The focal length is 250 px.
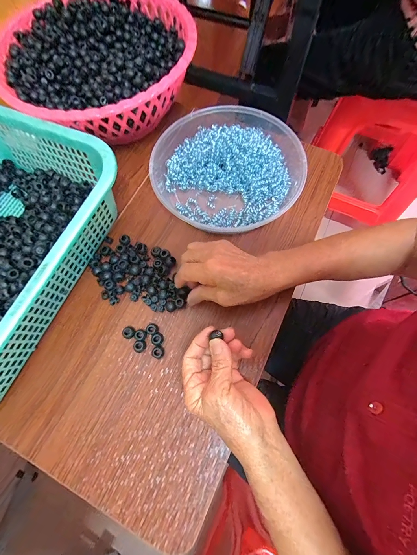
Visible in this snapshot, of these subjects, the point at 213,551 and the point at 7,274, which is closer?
the point at 7,274

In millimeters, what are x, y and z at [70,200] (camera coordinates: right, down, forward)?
(-194, -108, 351)

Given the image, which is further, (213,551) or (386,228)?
(213,551)

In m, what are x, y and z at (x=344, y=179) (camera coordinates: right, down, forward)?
(0.615, -0.445, 1.113)

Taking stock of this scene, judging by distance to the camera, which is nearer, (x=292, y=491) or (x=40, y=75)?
(x=292, y=491)

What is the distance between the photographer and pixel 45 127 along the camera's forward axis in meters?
0.32

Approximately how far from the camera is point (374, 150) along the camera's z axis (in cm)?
114.0

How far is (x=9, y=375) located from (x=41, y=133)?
31.3 cm

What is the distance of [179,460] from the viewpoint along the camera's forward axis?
27.9 centimetres

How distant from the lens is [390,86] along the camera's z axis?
538 mm

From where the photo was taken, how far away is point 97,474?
282 mm

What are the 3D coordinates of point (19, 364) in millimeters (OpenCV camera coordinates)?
(-230, 107, 303)

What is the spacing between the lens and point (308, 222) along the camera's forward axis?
0.38 metres

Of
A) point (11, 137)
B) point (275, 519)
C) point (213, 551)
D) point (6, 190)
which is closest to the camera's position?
point (275, 519)

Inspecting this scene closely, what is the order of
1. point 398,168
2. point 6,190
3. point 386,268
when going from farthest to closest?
point 398,168 > point 6,190 > point 386,268

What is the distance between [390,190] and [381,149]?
0.19 meters

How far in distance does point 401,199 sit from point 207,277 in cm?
94.7

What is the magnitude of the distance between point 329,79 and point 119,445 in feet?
2.72

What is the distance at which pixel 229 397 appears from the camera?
22.8 centimetres

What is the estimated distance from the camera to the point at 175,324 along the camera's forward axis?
33.4 cm

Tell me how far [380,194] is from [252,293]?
1.21 m

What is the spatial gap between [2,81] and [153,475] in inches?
22.96

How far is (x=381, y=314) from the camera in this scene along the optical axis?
374 mm
